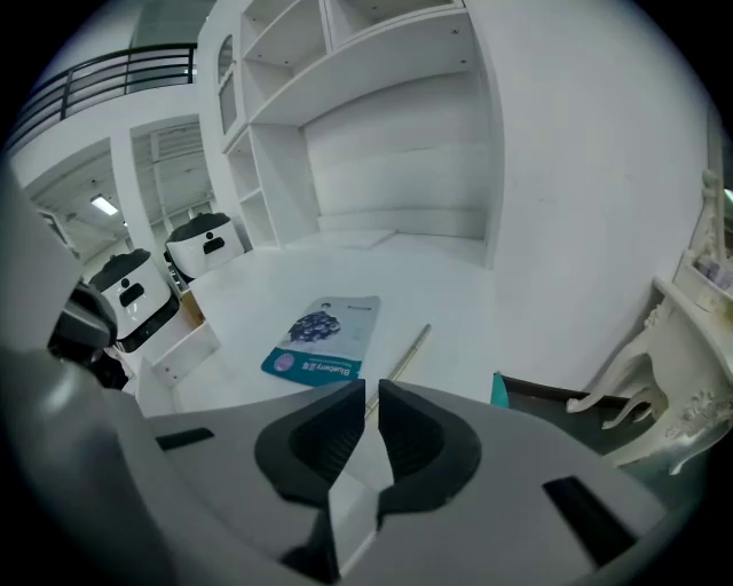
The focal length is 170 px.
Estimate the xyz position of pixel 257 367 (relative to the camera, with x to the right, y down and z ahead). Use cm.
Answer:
(-13.3, 8.7, 17.6)

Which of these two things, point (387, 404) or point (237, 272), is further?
point (237, 272)

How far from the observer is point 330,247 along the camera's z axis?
53.3 cm

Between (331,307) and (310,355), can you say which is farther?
(331,307)

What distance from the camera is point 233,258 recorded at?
1122mm

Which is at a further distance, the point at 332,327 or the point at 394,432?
the point at 332,327

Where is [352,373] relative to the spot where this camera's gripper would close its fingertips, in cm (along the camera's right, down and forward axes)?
(-1.0, 2.4, 5.4)

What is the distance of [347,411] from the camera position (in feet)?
0.257

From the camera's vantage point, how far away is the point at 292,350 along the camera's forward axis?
0.633ft

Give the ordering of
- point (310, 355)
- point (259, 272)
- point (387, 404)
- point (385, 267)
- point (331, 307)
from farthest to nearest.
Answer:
point (259, 272) → point (385, 267) → point (331, 307) → point (310, 355) → point (387, 404)

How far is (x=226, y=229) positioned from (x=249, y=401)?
56.83 inches

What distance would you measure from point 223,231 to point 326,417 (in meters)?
1.531

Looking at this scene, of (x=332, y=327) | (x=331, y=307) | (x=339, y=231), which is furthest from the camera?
(x=339, y=231)

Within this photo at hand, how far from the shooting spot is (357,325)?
216mm

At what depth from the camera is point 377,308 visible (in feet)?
0.797

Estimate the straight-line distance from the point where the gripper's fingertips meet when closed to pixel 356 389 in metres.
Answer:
0.017

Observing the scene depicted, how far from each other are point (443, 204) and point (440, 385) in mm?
521

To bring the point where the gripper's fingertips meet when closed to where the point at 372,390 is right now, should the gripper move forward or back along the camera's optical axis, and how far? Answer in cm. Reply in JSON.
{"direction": "forward", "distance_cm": 3.8}

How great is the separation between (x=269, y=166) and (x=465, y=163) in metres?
0.662

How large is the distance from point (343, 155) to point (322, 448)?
77.7 centimetres

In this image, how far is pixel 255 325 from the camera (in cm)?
24.6

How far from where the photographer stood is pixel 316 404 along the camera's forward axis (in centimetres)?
6.7

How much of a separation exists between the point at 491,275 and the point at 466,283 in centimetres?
6.7

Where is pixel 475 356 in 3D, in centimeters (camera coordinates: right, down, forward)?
(10.9, 6.3, 15.6)

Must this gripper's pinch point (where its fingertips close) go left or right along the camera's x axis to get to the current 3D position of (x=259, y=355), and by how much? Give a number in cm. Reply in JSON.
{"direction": "left", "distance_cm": 13.3}

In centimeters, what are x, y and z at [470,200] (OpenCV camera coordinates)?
(29.6, -27.6, 42.9)

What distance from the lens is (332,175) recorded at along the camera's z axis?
61.8 centimetres
